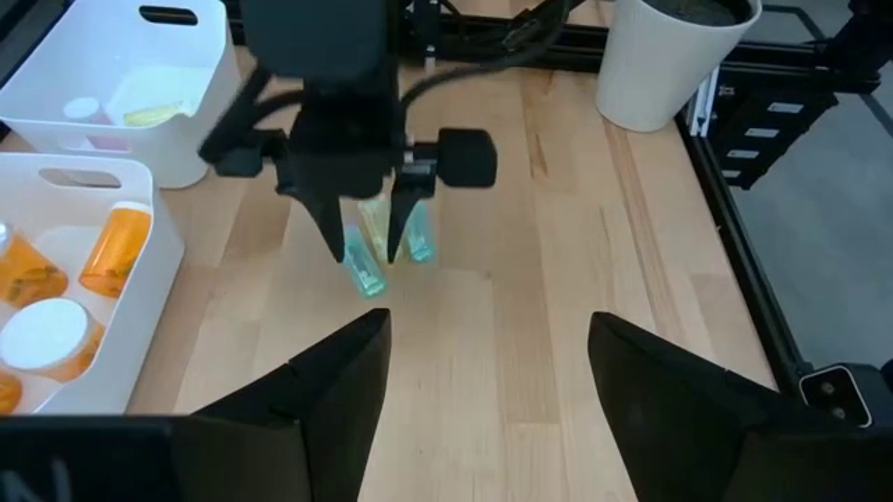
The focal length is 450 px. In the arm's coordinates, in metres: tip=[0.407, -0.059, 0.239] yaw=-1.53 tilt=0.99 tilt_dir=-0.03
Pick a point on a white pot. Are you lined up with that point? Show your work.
White pot: at (664, 50)
Where the gripper would land if lowered straight down: (431, 495)
Gap right in the image ≈ 0.210 m
Gap up in the image ≈ 0.369 m
Image right, in the arm's axes = (cos(yaw), sin(yaw)) = (cos(-1.53), sin(-1.53)) = (0.041, -0.999)
Image up, in the arm's axes = (-sin(yaw), cos(yaw)) = (0.999, 0.041)
Move = gap right × image right + gap up × image up = 0.210 × (0.041, -0.999) + 0.369 × (0.999, 0.041) = (0.377, -0.195) m
Goal = tip + move = (0.407, -0.059) + (0.377, -0.195) = (0.784, -0.254) m
Length of the move = √(0.377² + (-0.195)²) = 0.424 m
Lined up (within 0.02 m)? 0.424 ≥ 0.02, so no
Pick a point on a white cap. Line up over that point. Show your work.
White cap: at (45, 335)
Where the gripper would land if lowered straight down: (431, 495)
Gap right in the image ≈ -0.242 m
Gap up in the image ≈ 0.074 m
Image right, in the arm's axes = (cos(yaw), sin(yaw)) = (cos(-1.53), sin(-1.53)) = (0.041, -0.999)
Image up, in the arm's axes = (-sin(yaw), cos(yaw)) = (0.999, 0.041)
Move = gap right × image right + gap up × image up = -0.242 × (0.041, -0.999) + 0.074 × (0.999, 0.041) = (0.064, 0.245) m
Goal = tip + move = (0.407, -0.059) + (0.064, 0.245) = (0.471, 0.186) m
Length of the move = √(0.064² + 0.245²) = 0.253 m
Lined up to begin with (within 0.02 m)? 0.253 ≥ 0.02, so no
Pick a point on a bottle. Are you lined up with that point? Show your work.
Bottle: at (116, 250)
Where the gripper would land if lowered straight down: (431, 495)
Gap right in the image ≈ -0.244 m
Gap up in the image ≈ 0.154 m
Image right, in the arm's axes = (cos(yaw), sin(yaw)) = (cos(-1.53), sin(-1.53)) = (0.041, -0.999)
Image up, in the arm's axes = (-sin(yaw), cos(yaw)) = (0.999, 0.041)
Move = gap right × image right + gap up × image up = -0.244 × (0.041, -0.999) + 0.154 × (0.999, 0.041) = (0.144, 0.250) m
Goal = tip + move = (0.407, -0.059) + (0.144, 0.250) = (0.551, 0.191) m
Length of the move = √(0.144² + 0.250²) = 0.289 m
Lined up (within 0.02 m)? 0.289 ≥ 0.02, so no
